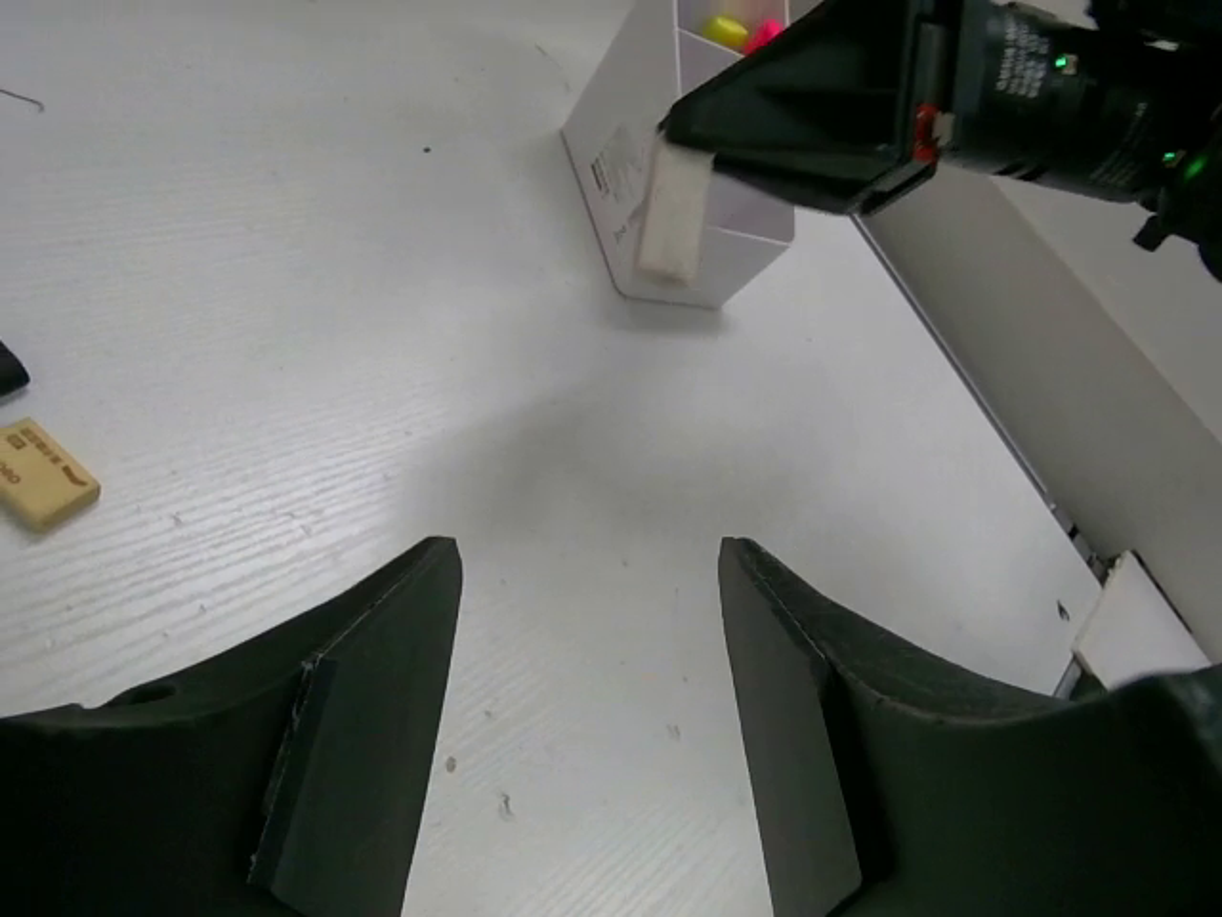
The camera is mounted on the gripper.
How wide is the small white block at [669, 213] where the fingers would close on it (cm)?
2.2
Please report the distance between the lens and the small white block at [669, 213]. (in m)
0.260
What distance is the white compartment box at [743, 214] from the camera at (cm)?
48.8
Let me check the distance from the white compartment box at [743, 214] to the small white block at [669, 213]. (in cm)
24.9
